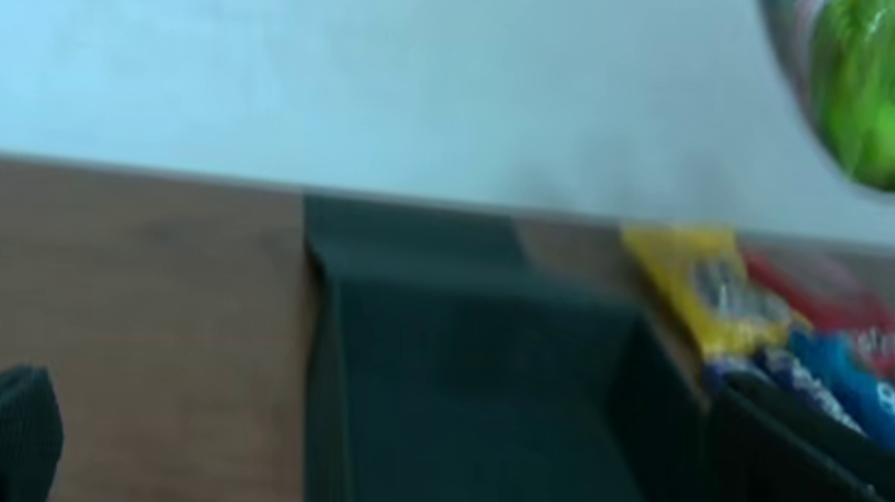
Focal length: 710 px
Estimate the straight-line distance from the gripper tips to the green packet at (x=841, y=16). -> 32.1cm.
